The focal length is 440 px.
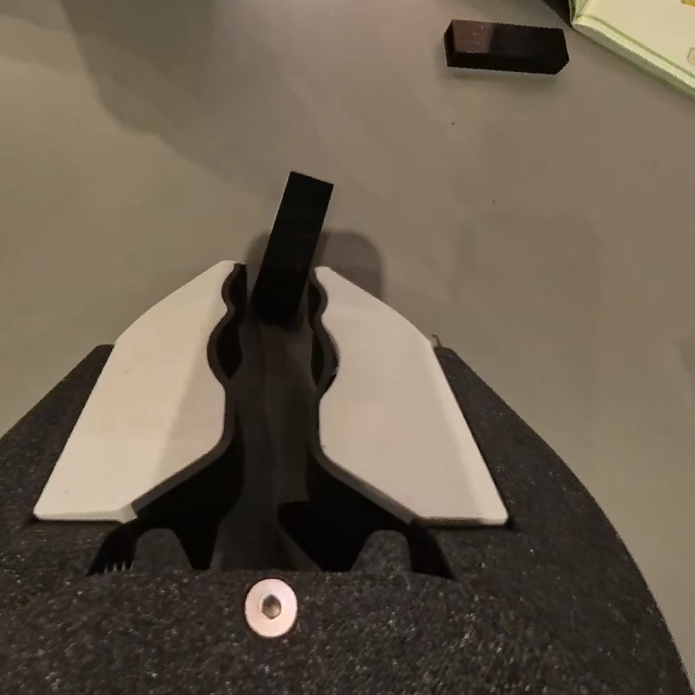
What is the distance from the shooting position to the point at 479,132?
17.9cm

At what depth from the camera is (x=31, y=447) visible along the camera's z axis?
66 millimetres

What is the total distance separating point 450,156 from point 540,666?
16.3 centimetres

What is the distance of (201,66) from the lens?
0.499ft

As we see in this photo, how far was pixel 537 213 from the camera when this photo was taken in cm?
17.9

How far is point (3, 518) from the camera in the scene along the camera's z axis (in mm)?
57

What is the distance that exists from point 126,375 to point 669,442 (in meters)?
0.180

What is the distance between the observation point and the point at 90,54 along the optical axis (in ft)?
0.463

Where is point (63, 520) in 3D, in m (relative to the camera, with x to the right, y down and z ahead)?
(-0.040, 0.024, 0.059)

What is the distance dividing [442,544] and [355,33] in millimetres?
189

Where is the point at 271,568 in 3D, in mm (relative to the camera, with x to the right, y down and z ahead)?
(-24, 64, 135)

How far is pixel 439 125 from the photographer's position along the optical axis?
0.175 metres

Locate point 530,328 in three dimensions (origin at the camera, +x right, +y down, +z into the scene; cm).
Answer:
(6.2, -0.8, 17.0)

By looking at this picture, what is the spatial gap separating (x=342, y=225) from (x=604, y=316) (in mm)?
102

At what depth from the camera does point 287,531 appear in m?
0.138

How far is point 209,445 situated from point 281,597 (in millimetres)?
26

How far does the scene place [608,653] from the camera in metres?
0.059

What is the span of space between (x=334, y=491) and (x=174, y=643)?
0.031 metres
